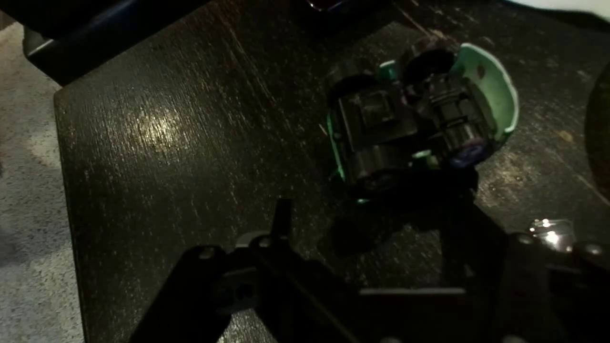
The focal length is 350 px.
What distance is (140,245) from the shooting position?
0.682 feet

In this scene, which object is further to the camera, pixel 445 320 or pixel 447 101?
pixel 447 101

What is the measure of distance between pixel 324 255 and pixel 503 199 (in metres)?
0.09

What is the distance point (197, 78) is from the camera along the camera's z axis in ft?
0.84

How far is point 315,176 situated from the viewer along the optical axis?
200 millimetres

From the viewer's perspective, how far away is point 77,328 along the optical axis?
62.9cm

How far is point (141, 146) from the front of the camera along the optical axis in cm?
24.1

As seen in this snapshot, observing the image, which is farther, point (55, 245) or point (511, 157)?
point (55, 245)

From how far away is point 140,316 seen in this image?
0.19m

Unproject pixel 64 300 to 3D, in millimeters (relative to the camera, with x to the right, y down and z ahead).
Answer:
(-459, 239, 661)

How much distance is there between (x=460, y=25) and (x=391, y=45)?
0.04 meters

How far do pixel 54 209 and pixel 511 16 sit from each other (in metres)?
0.88

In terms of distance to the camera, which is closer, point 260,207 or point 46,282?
point 260,207

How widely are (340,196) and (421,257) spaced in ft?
0.17

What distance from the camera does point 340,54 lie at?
0.768 feet

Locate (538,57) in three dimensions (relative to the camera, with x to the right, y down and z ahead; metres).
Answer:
(0.131, -0.066, 0.198)

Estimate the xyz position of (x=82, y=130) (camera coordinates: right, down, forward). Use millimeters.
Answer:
(-169, -33, 264)

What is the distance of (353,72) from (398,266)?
0.310 feet

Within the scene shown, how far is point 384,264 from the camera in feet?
0.56

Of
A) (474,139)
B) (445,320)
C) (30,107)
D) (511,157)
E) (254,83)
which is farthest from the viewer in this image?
(30,107)

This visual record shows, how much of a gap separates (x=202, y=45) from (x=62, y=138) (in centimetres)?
12.8

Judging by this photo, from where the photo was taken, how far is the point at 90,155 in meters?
0.25

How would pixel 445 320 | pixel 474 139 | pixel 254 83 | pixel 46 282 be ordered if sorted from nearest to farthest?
pixel 445 320 → pixel 474 139 → pixel 254 83 → pixel 46 282
